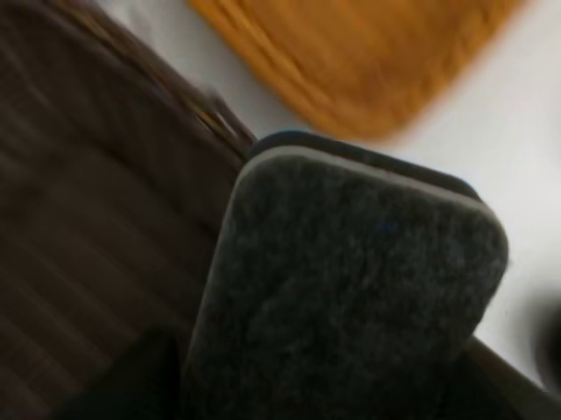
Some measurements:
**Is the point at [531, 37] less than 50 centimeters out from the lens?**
yes

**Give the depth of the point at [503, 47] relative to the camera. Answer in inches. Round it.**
12

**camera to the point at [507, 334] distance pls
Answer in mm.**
278

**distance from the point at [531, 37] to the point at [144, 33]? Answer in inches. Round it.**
9

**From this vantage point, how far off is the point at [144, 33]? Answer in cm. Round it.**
33

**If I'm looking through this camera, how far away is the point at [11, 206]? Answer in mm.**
291

